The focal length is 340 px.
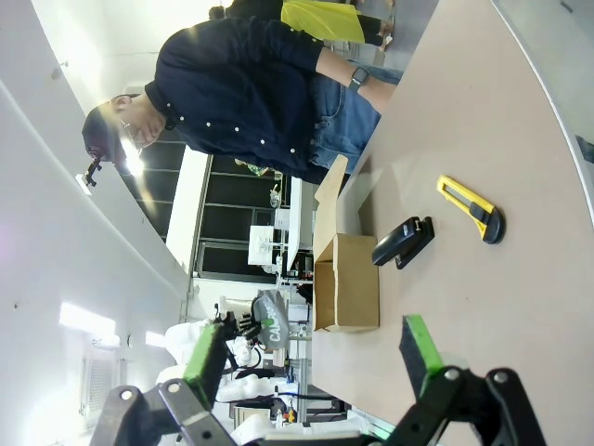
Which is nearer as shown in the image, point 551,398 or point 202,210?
point 551,398

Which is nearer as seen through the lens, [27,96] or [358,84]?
[358,84]

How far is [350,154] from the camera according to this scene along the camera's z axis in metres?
0.918

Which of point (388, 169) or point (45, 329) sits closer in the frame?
point (388, 169)

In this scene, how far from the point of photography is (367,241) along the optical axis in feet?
2.169

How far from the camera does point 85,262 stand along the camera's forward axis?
100.76 inches

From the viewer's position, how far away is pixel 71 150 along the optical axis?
2236 mm

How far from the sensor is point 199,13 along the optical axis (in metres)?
3.226

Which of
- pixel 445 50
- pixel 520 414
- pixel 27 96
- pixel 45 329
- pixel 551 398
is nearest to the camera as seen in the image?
pixel 520 414

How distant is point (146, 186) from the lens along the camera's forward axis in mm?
5980

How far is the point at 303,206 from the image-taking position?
84.54 inches

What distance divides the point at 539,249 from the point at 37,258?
2.631 meters

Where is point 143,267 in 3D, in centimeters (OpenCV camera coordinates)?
(-193.8, 46.1, 392.2)

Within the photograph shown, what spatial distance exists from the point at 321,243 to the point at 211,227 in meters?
5.974

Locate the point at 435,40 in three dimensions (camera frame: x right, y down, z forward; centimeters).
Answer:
(21.0, -28.8, 42.5)

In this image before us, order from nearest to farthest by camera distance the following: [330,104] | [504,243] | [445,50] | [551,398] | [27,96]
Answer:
[551,398], [504,243], [445,50], [330,104], [27,96]

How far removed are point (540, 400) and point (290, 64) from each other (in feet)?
2.656

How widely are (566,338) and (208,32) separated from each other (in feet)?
2.874

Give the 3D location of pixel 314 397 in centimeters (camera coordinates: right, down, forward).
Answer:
(11.8, 117.5, 217.7)

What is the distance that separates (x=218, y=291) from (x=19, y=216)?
4654mm

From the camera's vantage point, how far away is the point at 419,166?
0.496 meters

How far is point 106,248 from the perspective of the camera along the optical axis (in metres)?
2.962

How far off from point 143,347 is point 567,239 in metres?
4.453
